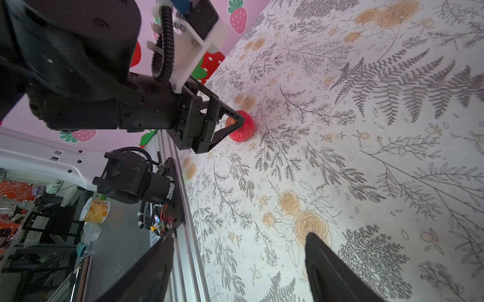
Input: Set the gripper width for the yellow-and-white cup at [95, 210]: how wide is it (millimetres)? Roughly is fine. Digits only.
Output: 82
